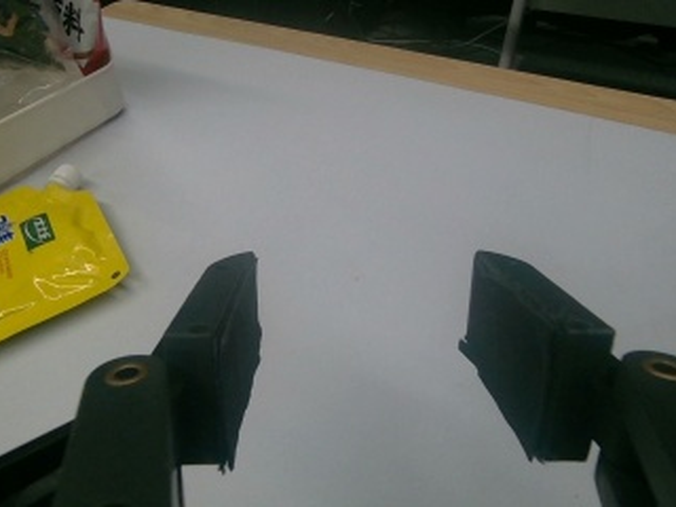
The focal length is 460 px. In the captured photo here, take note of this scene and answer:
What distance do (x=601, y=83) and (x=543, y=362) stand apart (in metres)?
1.901

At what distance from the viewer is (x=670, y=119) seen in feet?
1.412

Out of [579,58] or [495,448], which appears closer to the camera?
[495,448]

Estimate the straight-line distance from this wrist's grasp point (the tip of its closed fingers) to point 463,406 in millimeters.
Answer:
159

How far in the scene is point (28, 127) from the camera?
36.6 centimetres

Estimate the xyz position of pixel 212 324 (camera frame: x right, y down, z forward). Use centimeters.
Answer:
(-2.0, 1.1, 7.2)

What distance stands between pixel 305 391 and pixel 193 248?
0.137 m

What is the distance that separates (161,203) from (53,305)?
0.364ft

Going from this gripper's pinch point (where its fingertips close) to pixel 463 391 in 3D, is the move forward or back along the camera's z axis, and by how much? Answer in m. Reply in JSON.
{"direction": "forward", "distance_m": 0.133}

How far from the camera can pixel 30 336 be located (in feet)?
0.914

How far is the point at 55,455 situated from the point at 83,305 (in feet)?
0.868

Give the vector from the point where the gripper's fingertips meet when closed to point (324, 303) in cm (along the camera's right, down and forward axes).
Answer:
(-1.4, 2.5, 17.5)

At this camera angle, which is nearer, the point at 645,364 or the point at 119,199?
the point at 645,364

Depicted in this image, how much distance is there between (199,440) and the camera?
73mm

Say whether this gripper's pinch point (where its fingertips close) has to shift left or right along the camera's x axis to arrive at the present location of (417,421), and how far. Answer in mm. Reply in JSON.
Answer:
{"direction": "right", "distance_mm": 35}

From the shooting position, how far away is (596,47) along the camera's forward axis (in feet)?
5.908

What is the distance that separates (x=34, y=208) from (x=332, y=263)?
0.226 m

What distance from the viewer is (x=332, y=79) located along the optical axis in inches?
18.46

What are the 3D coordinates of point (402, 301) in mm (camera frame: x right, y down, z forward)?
(40, 29, 286)

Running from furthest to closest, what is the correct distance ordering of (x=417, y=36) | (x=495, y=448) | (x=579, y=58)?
(x=417, y=36) → (x=579, y=58) → (x=495, y=448)

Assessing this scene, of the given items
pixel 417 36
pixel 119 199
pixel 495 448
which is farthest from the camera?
pixel 417 36

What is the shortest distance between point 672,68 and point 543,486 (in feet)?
6.524

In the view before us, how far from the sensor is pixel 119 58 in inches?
20.67

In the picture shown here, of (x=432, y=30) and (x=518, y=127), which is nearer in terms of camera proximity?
(x=518, y=127)

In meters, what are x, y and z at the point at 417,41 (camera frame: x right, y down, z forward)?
(0.323, -0.870, 1.885)

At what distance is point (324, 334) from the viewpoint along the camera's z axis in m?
0.272

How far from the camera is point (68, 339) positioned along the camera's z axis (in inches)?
10.91
